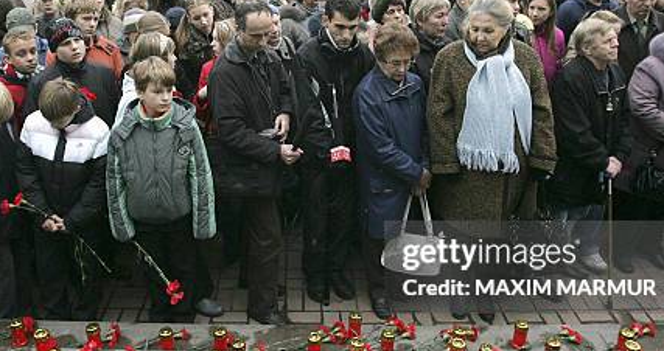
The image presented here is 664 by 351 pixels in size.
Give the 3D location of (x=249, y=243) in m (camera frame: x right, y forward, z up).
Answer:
(-0.54, 4.73, -0.44)

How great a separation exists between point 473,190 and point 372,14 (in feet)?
5.76

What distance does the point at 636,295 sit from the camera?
17.6ft

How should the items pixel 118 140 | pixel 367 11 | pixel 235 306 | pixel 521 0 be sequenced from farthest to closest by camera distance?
pixel 367 11, pixel 521 0, pixel 235 306, pixel 118 140

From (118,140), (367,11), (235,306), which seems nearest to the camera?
(118,140)

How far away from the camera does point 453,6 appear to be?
5.77 meters

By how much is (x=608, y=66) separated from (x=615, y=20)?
1.01 feet

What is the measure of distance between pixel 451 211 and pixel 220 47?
201 cm

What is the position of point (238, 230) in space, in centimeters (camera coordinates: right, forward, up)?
(-71, 556, -42)

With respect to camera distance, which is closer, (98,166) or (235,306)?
(98,166)

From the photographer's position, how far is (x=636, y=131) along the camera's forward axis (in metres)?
5.21

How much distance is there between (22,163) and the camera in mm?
4269

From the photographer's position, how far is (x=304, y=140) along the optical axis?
183 inches

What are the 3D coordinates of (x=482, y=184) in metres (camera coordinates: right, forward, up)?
(0.94, 4.63, -0.05)

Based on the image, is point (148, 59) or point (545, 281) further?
point (545, 281)

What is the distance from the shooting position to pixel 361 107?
460 centimetres

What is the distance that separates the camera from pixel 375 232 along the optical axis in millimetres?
4839

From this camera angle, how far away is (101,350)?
390 centimetres

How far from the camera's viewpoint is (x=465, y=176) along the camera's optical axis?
4653 millimetres

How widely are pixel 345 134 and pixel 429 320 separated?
1356mm

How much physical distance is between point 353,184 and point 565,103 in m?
1.50

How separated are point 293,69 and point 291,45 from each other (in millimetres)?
321

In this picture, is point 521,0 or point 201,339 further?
point 521,0
